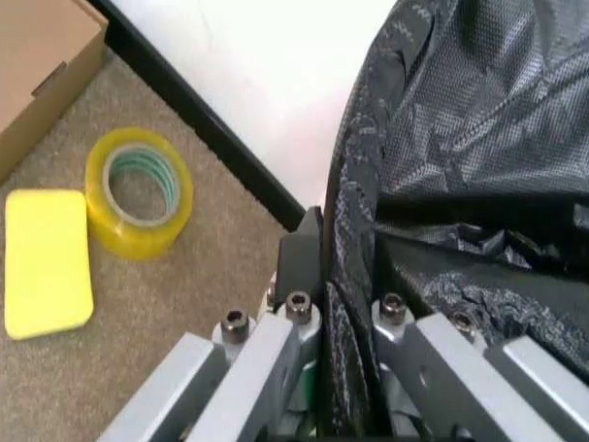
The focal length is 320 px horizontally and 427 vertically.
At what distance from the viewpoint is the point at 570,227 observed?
0.168m

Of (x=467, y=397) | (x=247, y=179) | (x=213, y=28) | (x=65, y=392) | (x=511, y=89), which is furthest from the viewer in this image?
(x=247, y=179)

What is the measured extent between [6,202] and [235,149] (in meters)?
0.268

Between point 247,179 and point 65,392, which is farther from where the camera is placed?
point 247,179

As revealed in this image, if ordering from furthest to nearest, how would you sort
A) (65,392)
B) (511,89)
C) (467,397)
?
(65,392) → (511,89) → (467,397)

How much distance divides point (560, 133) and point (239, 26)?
1.104 ft

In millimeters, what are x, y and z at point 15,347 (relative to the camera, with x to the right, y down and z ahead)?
(-267, 90, 298)

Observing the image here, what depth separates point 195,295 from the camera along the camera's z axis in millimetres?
417

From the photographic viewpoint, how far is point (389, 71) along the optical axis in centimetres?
10.5

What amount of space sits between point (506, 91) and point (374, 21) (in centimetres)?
21.5

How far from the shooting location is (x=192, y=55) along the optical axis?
426 mm

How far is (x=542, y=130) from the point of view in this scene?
154 mm

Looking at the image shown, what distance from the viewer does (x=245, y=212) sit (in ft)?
1.648

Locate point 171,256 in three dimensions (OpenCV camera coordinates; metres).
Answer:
(-0.162, 0.036, 0.414)

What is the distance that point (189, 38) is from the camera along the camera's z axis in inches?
16.27

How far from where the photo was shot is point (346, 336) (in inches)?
3.49

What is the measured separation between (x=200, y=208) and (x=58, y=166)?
0.170 metres

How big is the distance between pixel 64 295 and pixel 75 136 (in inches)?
6.32

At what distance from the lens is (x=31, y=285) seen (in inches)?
11.78

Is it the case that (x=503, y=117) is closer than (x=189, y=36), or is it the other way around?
(x=503, y=117)

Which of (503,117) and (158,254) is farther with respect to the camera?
(158,254)

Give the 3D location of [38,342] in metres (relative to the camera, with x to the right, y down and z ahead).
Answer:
(-0.254, 0.090, 0.309)
